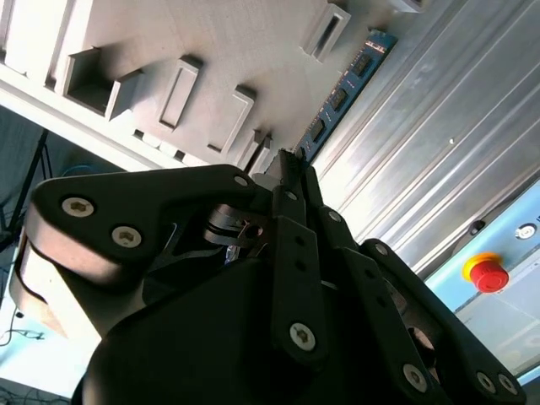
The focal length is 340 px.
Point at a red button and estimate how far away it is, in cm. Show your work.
Pixel: (490, 278)
Edges: (476, 264), (500, 288)
Size in the image = sqrt((500 - 476)^2 + (288 - 264)^2) = 34 px
Real size ≈ 3.0 cm
Distance from the camera = focal length * real size / size in the image = 340 * 3.0 / 34 = 30.0 cm
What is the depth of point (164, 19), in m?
0.242
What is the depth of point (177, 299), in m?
0.069
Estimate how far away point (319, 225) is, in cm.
12.4
